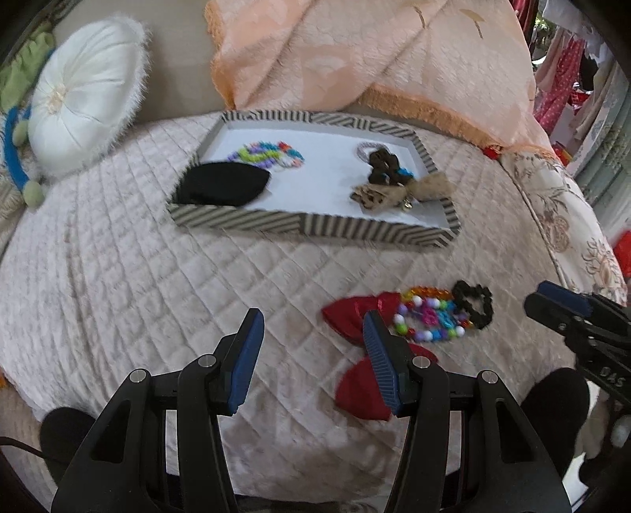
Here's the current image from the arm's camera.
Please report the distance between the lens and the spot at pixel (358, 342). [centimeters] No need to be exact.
20cm
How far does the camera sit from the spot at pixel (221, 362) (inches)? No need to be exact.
3in
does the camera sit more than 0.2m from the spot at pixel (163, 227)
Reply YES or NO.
YES
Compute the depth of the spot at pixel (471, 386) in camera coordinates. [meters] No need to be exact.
0.06m
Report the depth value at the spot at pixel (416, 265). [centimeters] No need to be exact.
25cm
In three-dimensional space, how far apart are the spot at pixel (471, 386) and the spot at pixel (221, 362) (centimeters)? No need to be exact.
9cm
